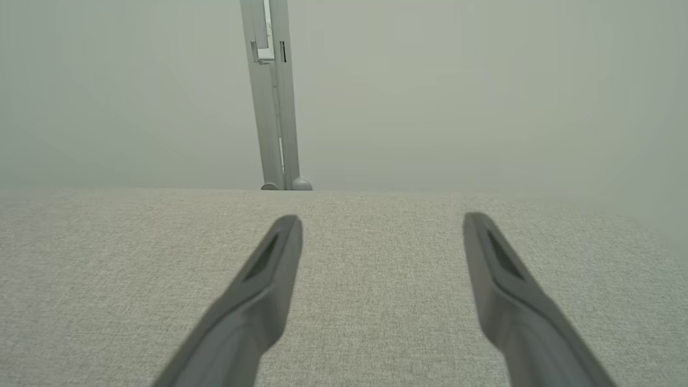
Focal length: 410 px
Depth comparison of point <274, 316> and point <423, 189>: the farther is point <423, 189>.
The real-world distance between point <192, 196> and point <120, 177> is approximately 18 inches.
Seen from the camera, point <192, 196> lies at a depth of 19 inches.
In camera coordinates, point <70, 45> has a depth of 29 inches.
The 3D distance between point <177, 121> and point <3, 295> comes to 20 inches.
Between point <3, 295> and point <177, 121>, the nearer to the camera turns out to be point <3, 295>.
distance from point <274, 316> to point <70, 45> is roughly 33 inches
